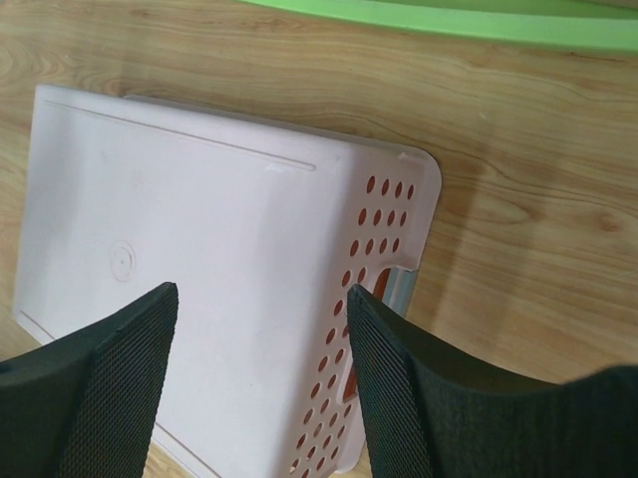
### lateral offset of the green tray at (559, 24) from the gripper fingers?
0.094 meters to the right.

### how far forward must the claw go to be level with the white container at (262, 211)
0.053 meters ahead.

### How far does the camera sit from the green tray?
That's 0.133 meters.

